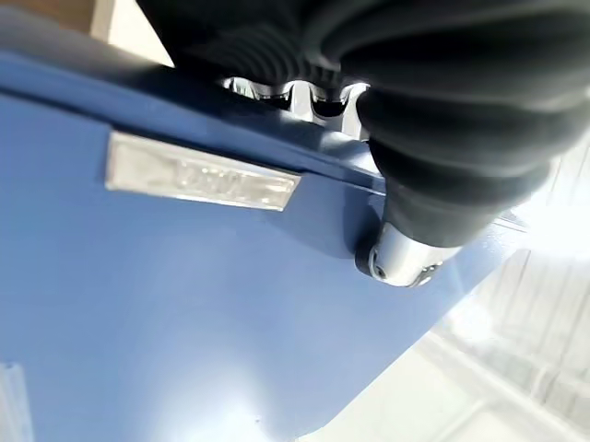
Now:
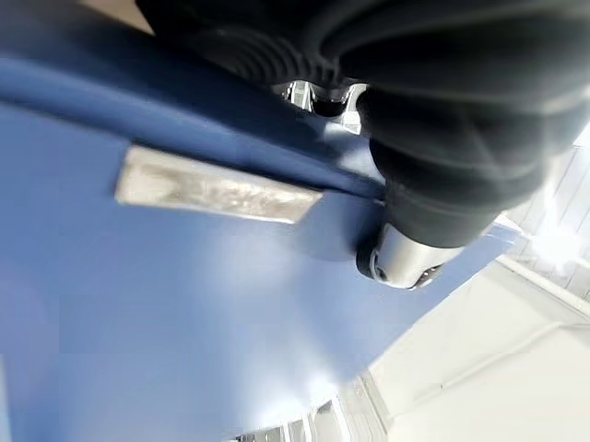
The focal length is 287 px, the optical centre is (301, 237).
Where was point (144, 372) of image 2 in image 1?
out of view
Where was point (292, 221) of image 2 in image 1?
moved
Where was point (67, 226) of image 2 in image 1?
out of view
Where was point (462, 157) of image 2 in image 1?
on the gripper
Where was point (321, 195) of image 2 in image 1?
moved
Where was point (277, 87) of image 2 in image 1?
on the gripper
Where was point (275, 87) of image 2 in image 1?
on the gripper
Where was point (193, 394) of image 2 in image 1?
out of view
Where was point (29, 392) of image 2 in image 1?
out of view
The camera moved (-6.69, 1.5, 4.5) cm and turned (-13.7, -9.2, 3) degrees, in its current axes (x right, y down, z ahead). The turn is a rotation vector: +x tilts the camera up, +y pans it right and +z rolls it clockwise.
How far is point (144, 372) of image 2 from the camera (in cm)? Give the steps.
In image 1: out of view, so can't triangulate
Depth by eye ≈ 11.8 cm
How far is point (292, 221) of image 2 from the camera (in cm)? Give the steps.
In image 1: it moved, so can't triangulate
Depth by eye ≈ 9.0 cm
